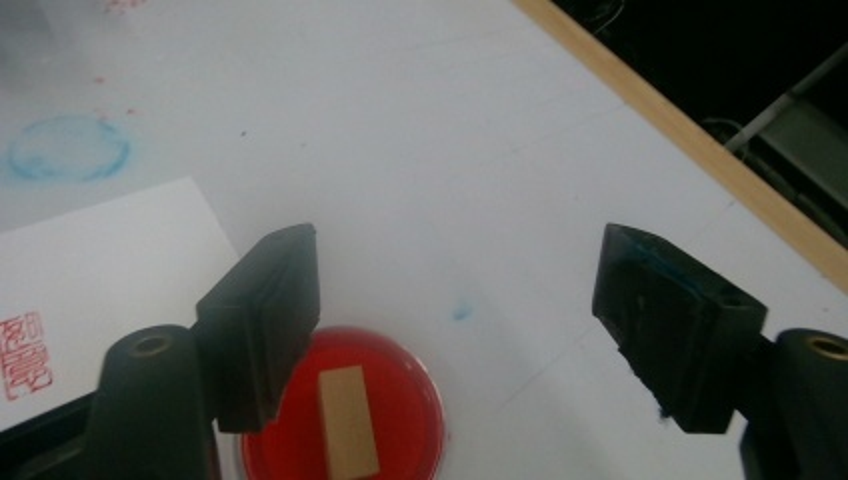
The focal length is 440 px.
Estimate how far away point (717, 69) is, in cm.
142.6
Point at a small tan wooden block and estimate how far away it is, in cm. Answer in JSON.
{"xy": [345, 415], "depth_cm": 14.1}
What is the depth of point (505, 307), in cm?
22.7
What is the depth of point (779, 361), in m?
0.065
